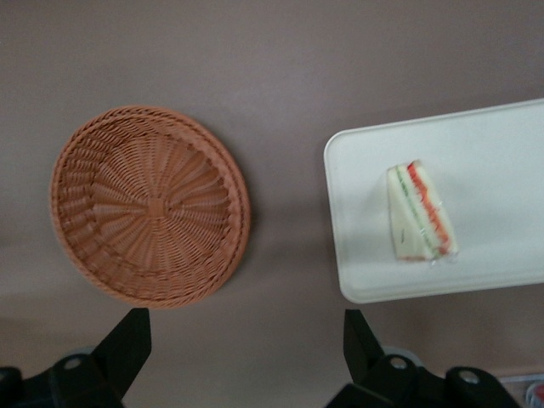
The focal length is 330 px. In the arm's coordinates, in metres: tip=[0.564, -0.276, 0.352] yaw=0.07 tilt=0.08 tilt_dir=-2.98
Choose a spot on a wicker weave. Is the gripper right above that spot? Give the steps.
Wicker weave: pixel (150, 201)
Going straight down, the gripper lands at: (282, 203)
Gap right in the picture: about -0.199 m
Gap up in the picture: about 0.004 m
Picture right, in the arm's axes = (cos(yaw), sin(yaw)) = (cos(0.07), sin(0.07)) = (0.998, 0.070)
Picture up, in the arm's axes = (-sin(yaw), cos(yaw)) = (-0.070, 0.998)
Move = gap right * picture right + gap up * picture up = -0.199 * (0.998, 0.070) + 0.004 * (-0.070, 0.998) = (-0.199, -0.010) m
Goal = tip + move = (0.564, -0.276) + (-0.199, -0.010) = (0.365, -0.286) m
Distance to move = sqrt((-0.199)^2 + (-0.010)^2) = 0.199 m
Lined up (within 0.02 m)? 0.199 >= 0.02, so no
